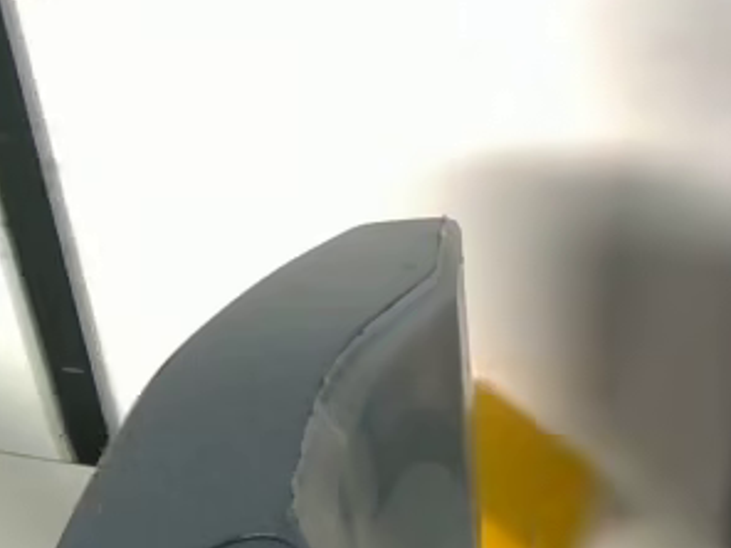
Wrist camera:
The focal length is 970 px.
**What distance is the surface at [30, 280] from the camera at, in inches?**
10.4 inches

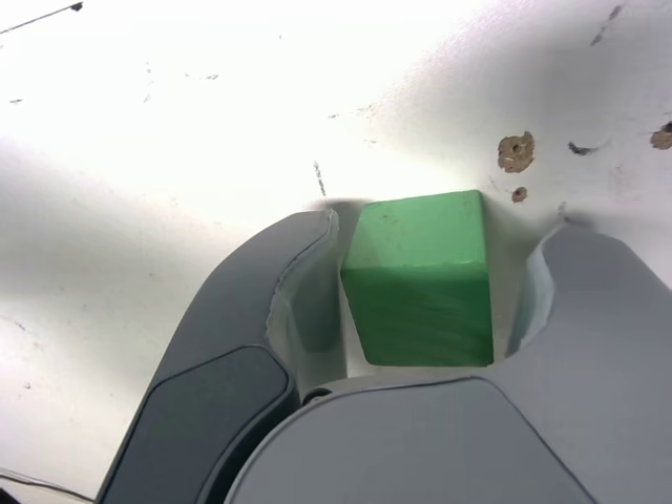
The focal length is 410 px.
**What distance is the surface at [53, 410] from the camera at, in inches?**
12.3 inches

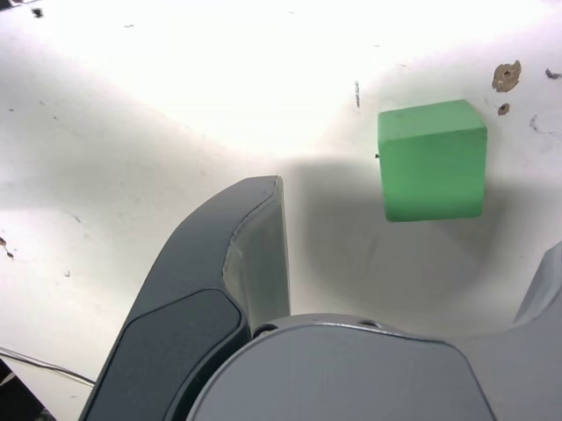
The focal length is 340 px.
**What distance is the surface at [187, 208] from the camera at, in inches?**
9.2 inches

